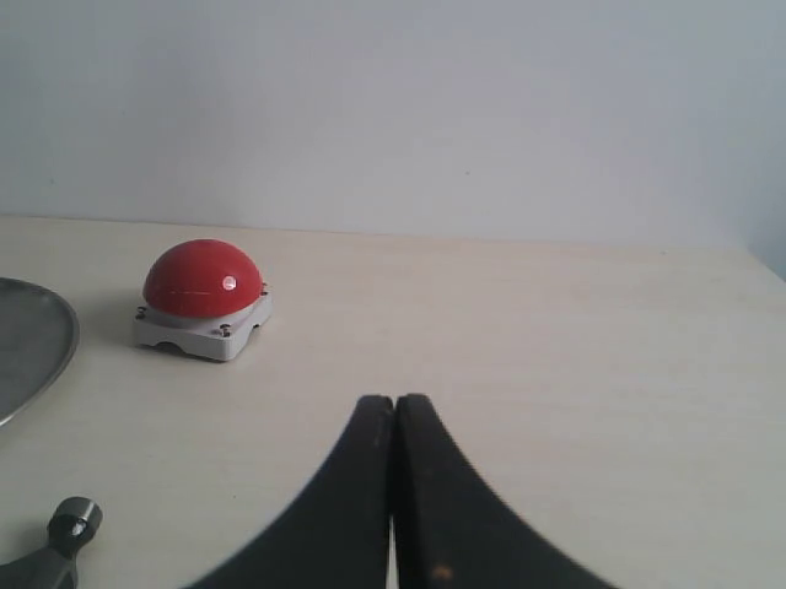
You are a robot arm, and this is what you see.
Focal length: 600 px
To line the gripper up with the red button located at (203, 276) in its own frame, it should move 13.9 centimeters to the left and 9.0 centimeters down.
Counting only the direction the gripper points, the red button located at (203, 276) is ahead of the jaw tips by 32.8 centimeters.
